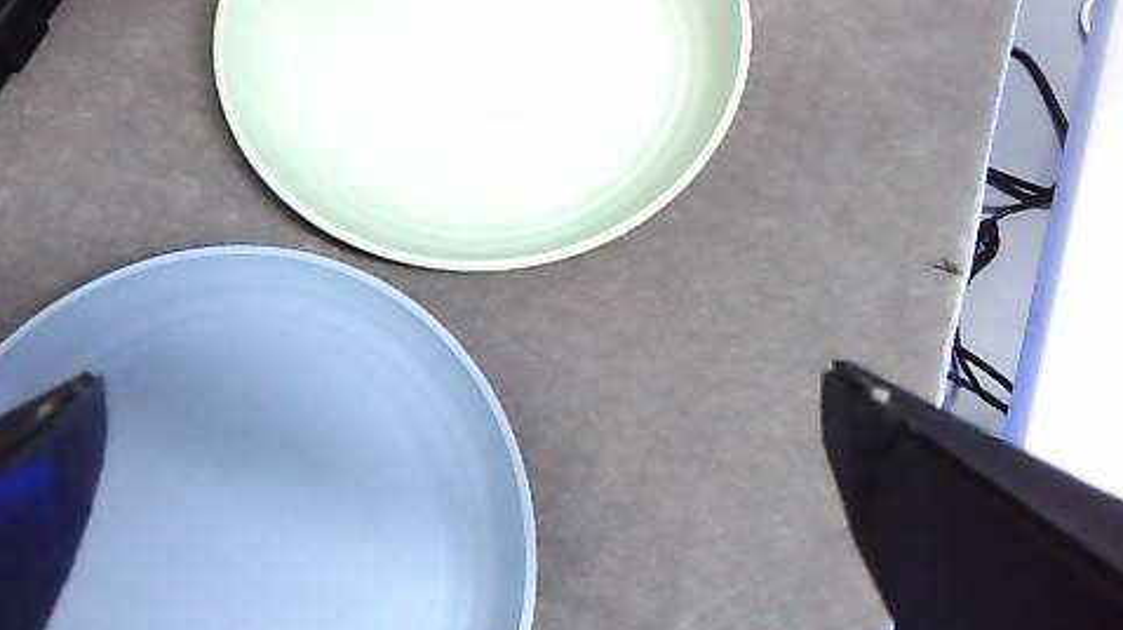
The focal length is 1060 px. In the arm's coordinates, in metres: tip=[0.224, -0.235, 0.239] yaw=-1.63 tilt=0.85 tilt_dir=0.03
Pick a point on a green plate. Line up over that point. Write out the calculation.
Green plate: at (482, 34)
Spot straight below the gripper: (544, 613)
Gap right in the image ≈ -0.015 m
Gap up in the image ≈ 0.214 m
Image right, in the arm's axes = (cos(yaw), sin(yaw)) = (cos(-1.63), sin(-1.63)) = (-0.059, -0.998)
Image up, in the arm's axes = (-sin(yaw), cos(yaw)) = (0.998, -0.059)
Move = gap right * image right + gap up * image up = -0.015 * (-0.059, -0.998) + 0.214 * (0.998, -0.059) = (0.214, 0.002) m
Goal = tip + move = (0.224, -0.235) + (0.214, 0.002) = (0.438, -0.233) m
Distance to move = sqrt(0.214^2 + 0.002^2) = 0.214 m
Lined up to begin with (within 0.02 m)? 0.214 >= 0.02, so no
